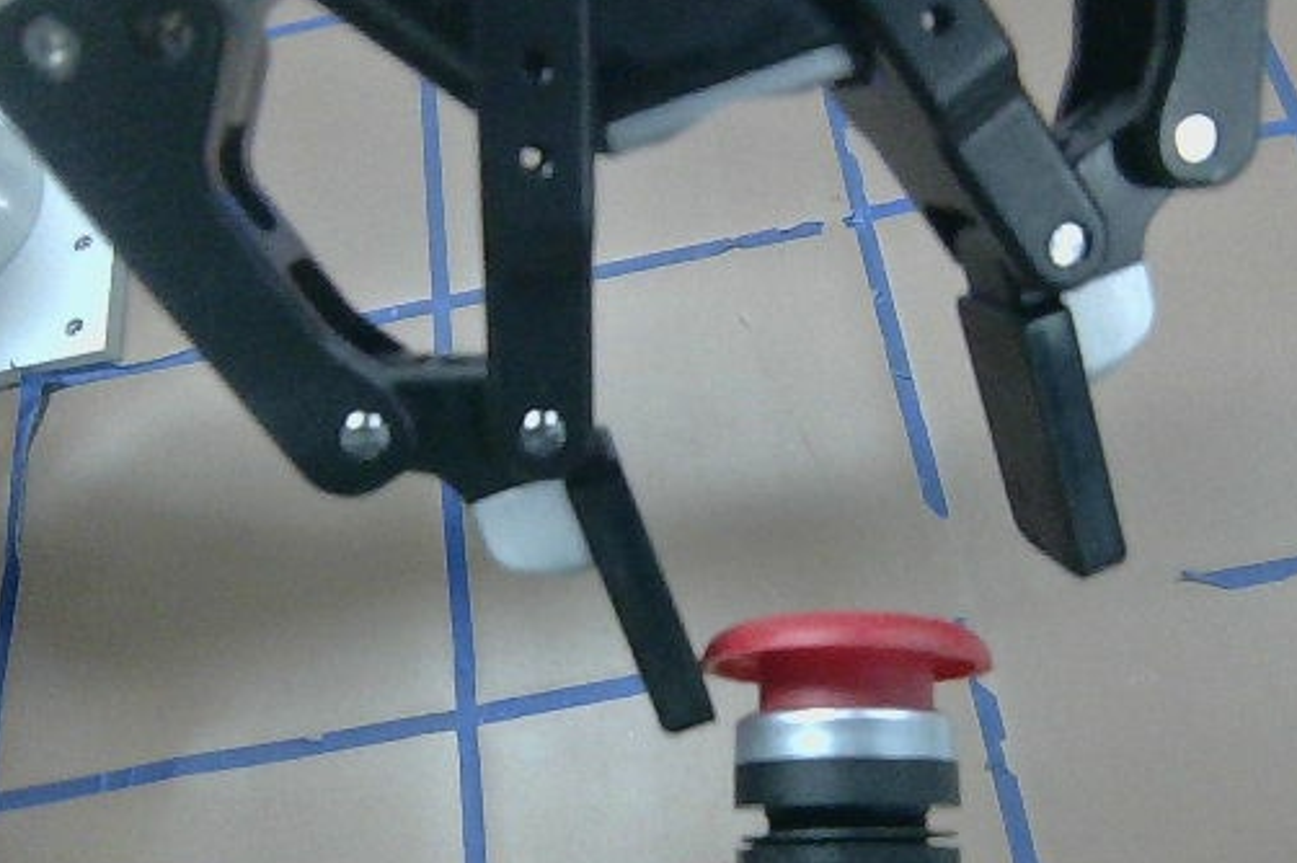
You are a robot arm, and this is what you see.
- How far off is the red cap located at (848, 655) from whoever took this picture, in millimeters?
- It's roughly 154 mm from the lens.
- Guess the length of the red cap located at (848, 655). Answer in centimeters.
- Probably 3.9 cm.
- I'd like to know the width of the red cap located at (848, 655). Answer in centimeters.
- About 1.2 cm.
